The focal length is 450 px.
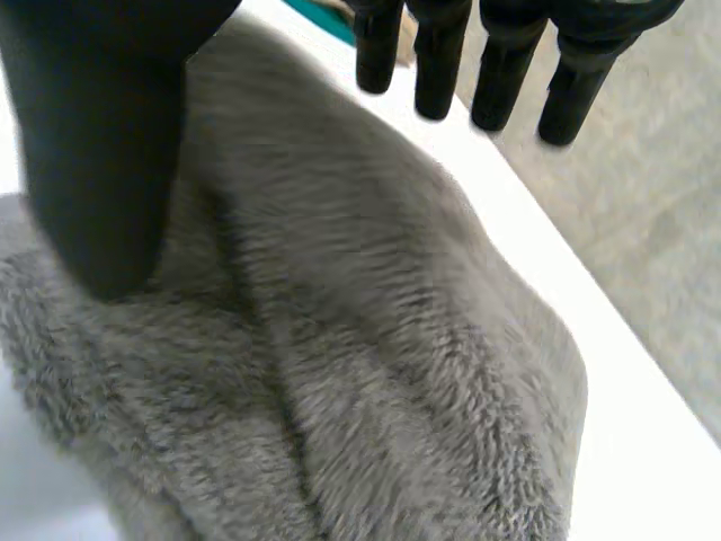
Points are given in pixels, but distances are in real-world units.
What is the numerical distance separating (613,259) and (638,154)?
0.139m

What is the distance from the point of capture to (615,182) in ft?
1.935

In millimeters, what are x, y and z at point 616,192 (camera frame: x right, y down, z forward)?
(347, -100, 588)

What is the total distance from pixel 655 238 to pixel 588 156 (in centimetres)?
14.3

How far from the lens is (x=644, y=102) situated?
0.569m

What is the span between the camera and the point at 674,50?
21.60 inches

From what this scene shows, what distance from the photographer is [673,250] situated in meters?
0.543

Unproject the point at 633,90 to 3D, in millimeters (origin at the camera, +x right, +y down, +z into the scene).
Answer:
(365, -232, 578)

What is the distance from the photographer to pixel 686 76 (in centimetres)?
53.9

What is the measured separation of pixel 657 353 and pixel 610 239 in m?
0.155

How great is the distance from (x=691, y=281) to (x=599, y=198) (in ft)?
0.492

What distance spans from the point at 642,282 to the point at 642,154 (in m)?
0.165

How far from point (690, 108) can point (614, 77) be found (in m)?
0.105

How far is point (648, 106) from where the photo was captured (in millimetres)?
566

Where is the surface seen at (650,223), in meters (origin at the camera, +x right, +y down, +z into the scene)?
(0.374, -0.055, 0.560)

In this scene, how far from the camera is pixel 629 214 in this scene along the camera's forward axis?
0.577 meters

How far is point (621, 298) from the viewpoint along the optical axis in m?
0.582

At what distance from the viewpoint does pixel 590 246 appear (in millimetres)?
610
